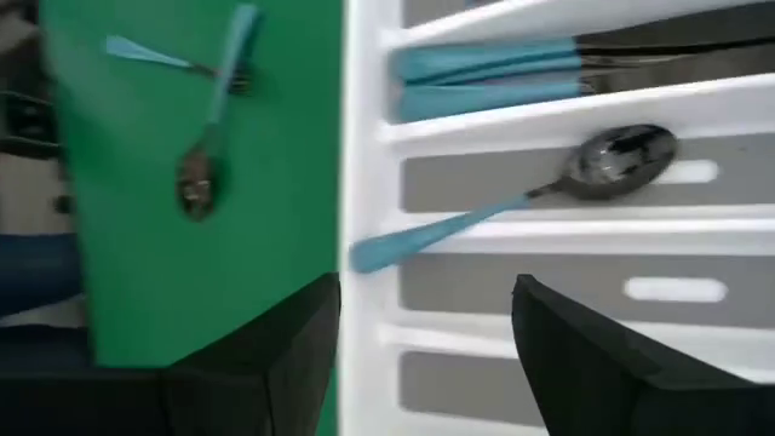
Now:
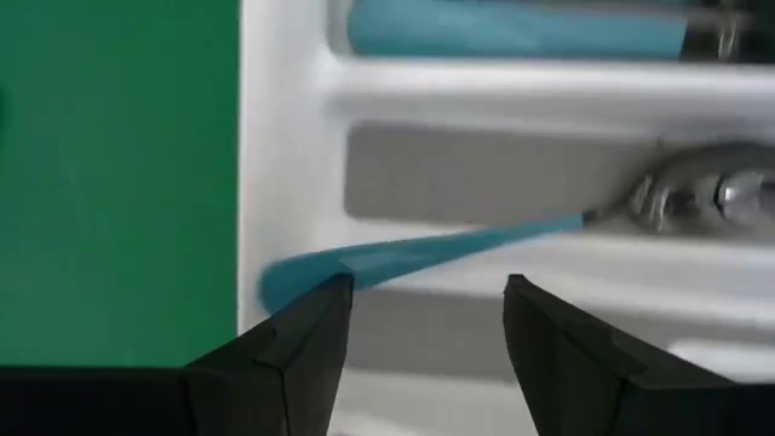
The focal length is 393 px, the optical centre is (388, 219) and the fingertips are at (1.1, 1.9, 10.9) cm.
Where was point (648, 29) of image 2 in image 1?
[556, 83]
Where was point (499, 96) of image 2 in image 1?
[480, 131]
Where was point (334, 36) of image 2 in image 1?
[391, 117]
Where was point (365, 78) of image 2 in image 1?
[408, 133]
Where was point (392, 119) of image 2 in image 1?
[424, 152]
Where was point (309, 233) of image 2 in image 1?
[378, 223]
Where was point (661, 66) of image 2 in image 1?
[569, 100]
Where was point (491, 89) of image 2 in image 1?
[475, 127]
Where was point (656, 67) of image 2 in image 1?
[565, 102]
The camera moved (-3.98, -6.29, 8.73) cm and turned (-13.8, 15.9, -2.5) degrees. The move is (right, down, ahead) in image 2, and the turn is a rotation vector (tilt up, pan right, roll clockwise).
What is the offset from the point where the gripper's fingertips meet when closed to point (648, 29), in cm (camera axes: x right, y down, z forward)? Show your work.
Match in image 1: (556, 83)
Lens distortion: small
With the camera's turn undone = (556, 83) rotated by (13.8, -15.9, 2.5) degrees = (457, -13)
Disparity in x = 457 − 648 = -191 px
Pixels from centre = 457 − 388 = 69 px
Depth = (focal length × move right − pixels from centre × move ahead) ÷ disparity = (393 × (-3.98) − 69 × 8.73) ÷ (-191) = (-1564.14 − 602.37) ÷ (-191) = -2166.51 ÷ (-191) = 11.3 cm
Right of the camera = (x − centre x) × depth ÷ focal length = (648 − 388) × 11.3 ÷ 393 = 7.5 cm
Down from the camera = (y − centre y) × depth ÷ focal length = (29 − 219) × 11.3 ÷ 393 = -5.5 cm
Offset = (right, down, depth) − fingertips = (7.5, -5.5, 11.3) − (1.1, 1.9, 10.9) = (6.4, -7.4, 0.4) cm
Would the fingertips close on that exact spot? no
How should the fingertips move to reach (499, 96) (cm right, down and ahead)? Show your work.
Match in image 1: (480, 131)
Lens distortion: small
With the camera's turn undone = (480, 131) rotated by (13.8, -15.9, 2.5) degrees = (378, 30)
Disparity in x = 378 − 499 = -121 px
Pixels from centre = 378 − 388 = -10 px
Depth = (focal length × move right − pixels from centre × move ahead) ÷ disparity = (393 × (-3.98) − (-10) × 8.73) ÷ (-121) = (-1564.14 − (-87.3)) ÷ (-121) = -1476.84 ÷ (-121) = 12.2 cm
Right of the camera = (x − centre x) × depth ÷ focal length = (499 − 388) × 12.2 ÷ 393 = 3.4 cm
Down from the camera = (y − centre y) × depth ÷ focal length = (96 − 219) × 12.2 ÷ 393 = -3.8 cm
Offset = (right, down, depth) − fingertips = (3.4, -3.8, 12.2) − (1.1, 1.9, 10.9) = (2.3, -5.7, 1.3) cm
Would the fingertips close on that exact spot? no
